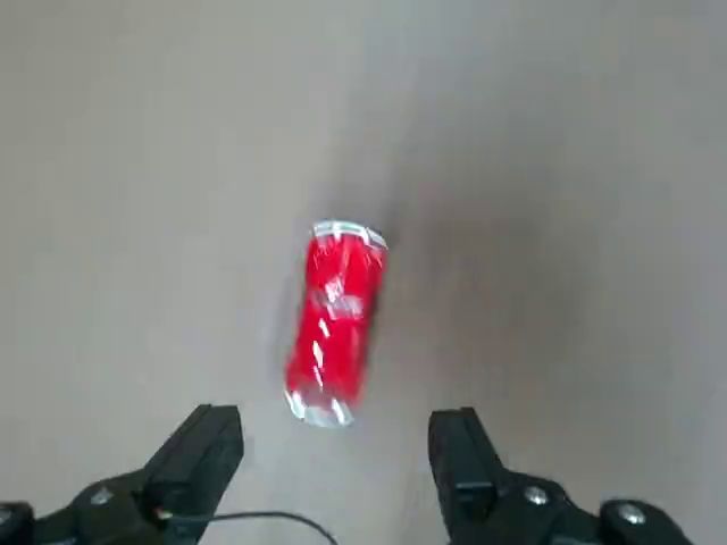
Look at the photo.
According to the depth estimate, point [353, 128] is 256 millimeters from the camera.
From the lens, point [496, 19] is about 251 millimeters away.
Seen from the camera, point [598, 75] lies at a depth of 252 millimeters.
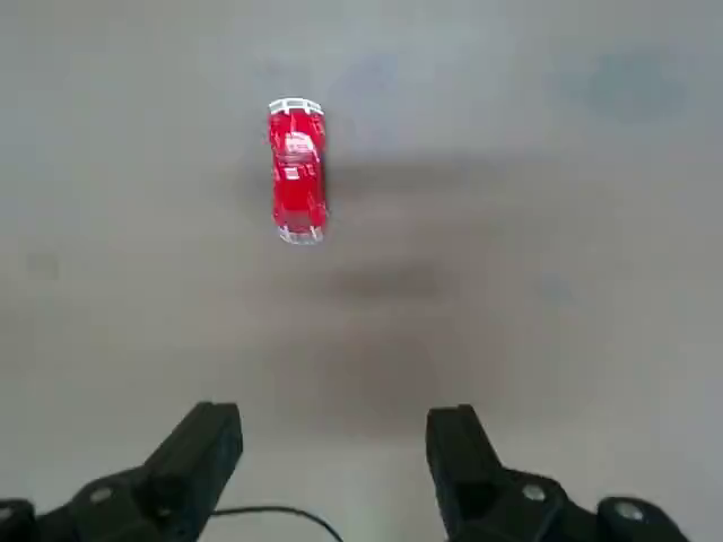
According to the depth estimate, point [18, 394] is 470 millimeters from the camera.
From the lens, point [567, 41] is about 344 millimeters away.
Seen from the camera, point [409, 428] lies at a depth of 478 millimeters.
